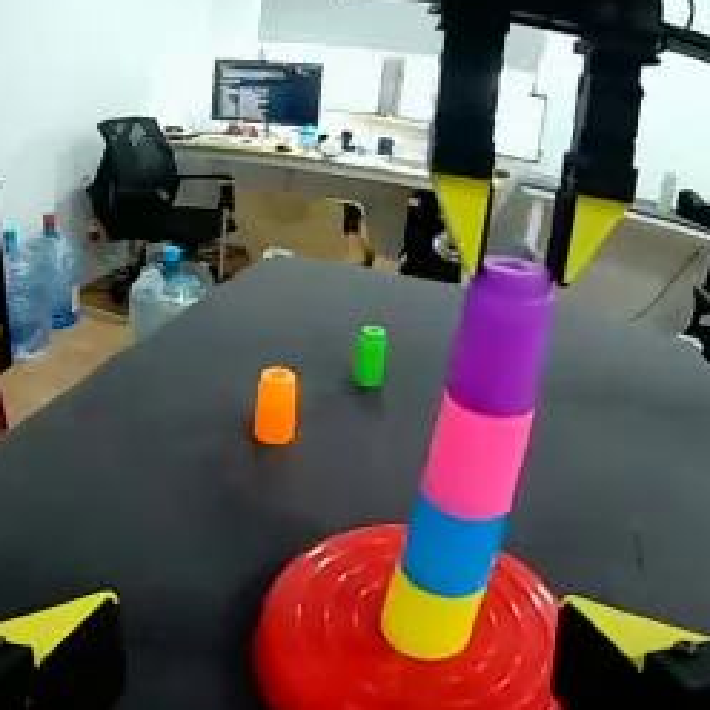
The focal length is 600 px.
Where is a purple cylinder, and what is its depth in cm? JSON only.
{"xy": [505, 330], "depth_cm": 21.6}
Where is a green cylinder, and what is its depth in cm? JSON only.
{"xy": [370, 347], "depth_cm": 58.6}
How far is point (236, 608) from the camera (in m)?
0.328
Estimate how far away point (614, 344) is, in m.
0.815
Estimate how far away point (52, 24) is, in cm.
203.1
